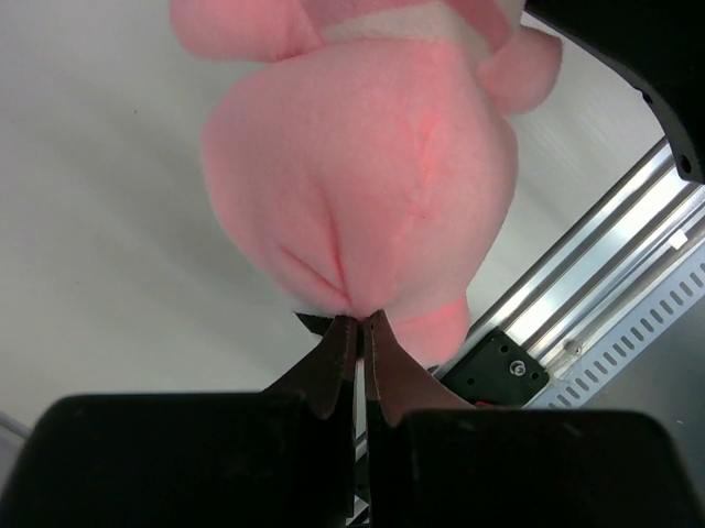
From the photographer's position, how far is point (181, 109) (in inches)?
11.75

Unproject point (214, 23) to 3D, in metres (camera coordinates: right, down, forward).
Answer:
(-0.048, -0.081, 0.142)

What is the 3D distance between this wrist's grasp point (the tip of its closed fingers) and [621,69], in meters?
0.135

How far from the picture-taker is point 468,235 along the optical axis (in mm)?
140

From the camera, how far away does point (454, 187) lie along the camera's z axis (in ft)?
0.427

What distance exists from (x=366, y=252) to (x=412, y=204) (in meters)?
0.020

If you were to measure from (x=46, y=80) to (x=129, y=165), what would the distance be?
0.073 metres

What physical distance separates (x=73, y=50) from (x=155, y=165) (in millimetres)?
88

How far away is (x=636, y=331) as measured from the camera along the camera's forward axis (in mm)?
372

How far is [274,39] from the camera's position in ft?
0.454

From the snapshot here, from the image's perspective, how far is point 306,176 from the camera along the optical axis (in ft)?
0.411

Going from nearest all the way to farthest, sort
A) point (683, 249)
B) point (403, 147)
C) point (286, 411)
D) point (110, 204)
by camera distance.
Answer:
point (286, 411)
point (403, 147)
point (110, 204)
point (683, 249)

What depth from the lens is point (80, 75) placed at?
28.8 cm

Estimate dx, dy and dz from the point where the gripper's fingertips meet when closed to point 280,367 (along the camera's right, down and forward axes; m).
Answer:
(-0.065, 0.067, 0.207)

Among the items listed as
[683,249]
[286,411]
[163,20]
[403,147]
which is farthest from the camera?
[683,249]

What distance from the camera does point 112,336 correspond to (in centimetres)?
33.9

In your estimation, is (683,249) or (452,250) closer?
(452,250)

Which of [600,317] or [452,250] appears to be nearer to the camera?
[452,250]

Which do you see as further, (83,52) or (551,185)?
(551,185)

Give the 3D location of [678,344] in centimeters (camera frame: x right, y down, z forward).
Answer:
(28.5, 7.2, 37.9)

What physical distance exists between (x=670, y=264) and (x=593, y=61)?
0.592 feet

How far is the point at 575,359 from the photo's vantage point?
37.4 cm

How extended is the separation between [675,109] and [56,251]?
38.1cm

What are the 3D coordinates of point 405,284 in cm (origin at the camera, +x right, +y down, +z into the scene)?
(1.5, 0.6, 13.8)

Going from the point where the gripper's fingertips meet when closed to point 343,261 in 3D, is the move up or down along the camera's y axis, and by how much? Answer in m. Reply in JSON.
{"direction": "up", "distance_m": 0.020}

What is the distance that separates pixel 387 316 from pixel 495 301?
0.775 ft

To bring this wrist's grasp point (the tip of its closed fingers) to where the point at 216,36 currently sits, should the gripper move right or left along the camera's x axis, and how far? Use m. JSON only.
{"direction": "left", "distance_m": 0.049}
